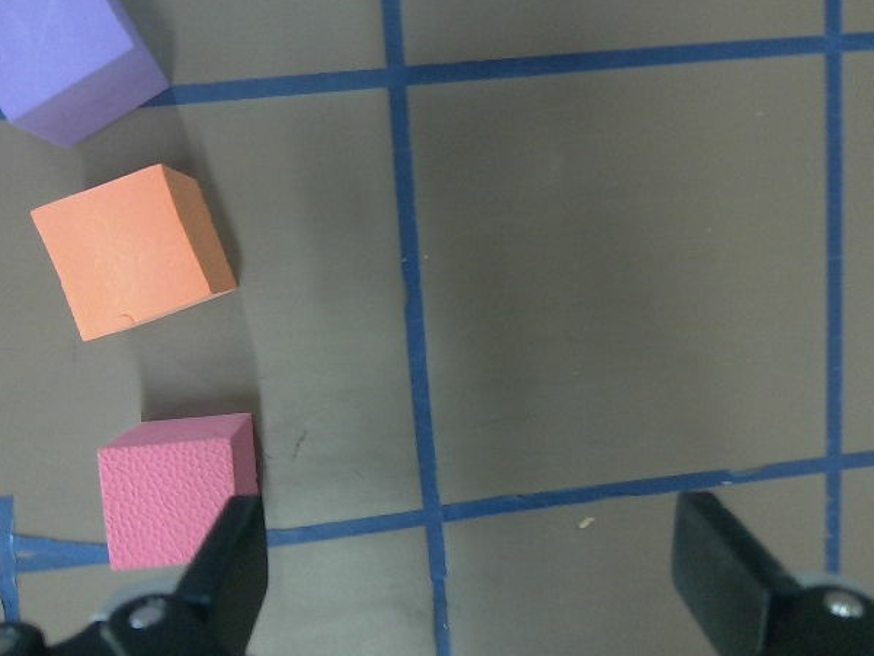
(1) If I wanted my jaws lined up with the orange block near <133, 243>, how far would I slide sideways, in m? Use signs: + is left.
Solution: 0.139
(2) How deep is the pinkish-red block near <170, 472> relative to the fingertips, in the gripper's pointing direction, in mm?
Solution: 139
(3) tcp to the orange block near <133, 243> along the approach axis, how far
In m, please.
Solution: 0.145
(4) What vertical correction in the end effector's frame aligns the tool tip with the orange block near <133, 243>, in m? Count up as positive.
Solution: 0.051
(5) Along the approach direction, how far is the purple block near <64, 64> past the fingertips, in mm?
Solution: 149
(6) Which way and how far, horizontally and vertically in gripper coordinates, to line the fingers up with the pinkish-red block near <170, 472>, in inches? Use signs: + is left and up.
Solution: (5.0, -2.0)
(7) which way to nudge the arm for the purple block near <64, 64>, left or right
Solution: left
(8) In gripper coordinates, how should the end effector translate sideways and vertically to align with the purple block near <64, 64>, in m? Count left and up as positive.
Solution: (0.164, 0.125)
